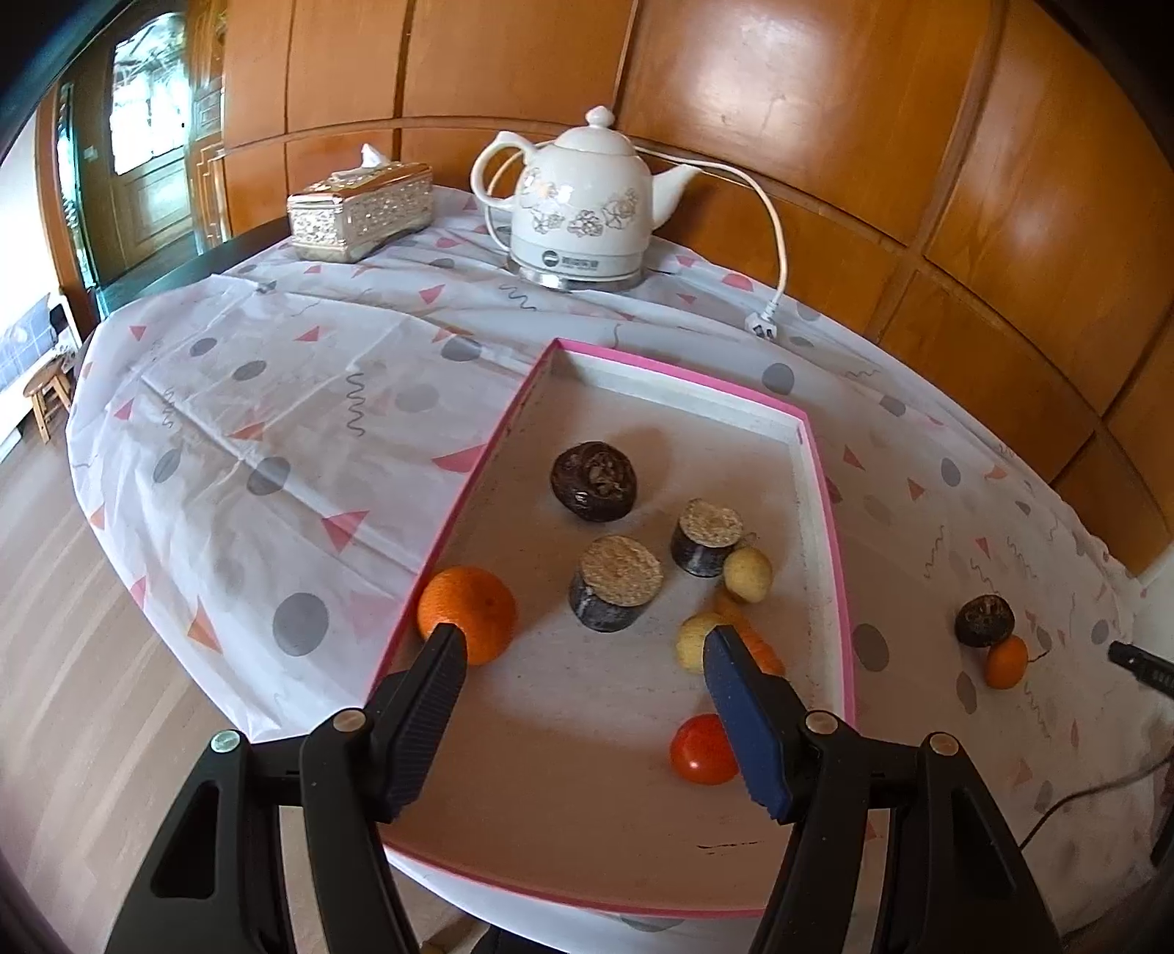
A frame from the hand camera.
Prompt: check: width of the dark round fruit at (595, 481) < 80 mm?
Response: yes

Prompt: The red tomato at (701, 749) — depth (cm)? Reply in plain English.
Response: The range from the camera to the red tomato at (701, 749) is 14.4 cm.

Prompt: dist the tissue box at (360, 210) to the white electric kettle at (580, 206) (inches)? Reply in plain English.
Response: The distance separating the tissue box at (360, 210) and the white electric kettle at (580, 206) is roughly 10.2 in.

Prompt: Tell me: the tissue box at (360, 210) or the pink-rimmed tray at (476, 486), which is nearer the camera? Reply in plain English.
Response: Weighing the tissue box at (360, 210) against the pink-rimmed tray at (476, 486) for camera distance, the nearer is the pink-rimmed tray.

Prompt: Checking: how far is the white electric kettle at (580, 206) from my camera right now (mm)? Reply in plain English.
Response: Along the camera's viewing axis, the white electric kettle at (580, 206) is 345 mm out.

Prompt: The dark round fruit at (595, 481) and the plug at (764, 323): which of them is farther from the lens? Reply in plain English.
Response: Between the dark round fruit at (595, 481) and the plug at (764, 323), the more distant from the lens is the plug.

